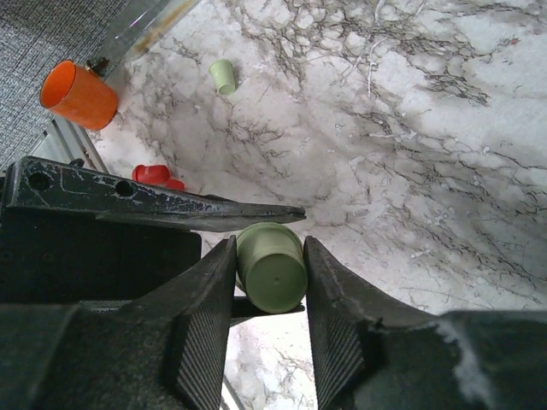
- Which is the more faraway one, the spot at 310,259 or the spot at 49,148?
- the spot at 49,148
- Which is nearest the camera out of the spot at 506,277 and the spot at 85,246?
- the spot at 85,246
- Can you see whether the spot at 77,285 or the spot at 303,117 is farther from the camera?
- the spot at 303,117
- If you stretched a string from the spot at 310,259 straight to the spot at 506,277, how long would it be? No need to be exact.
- 24 centimetres
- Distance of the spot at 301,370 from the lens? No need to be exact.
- 32 centimetres
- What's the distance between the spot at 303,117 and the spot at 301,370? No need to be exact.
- 28 centimetres
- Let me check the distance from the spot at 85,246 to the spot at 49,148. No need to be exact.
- 61 centimetres
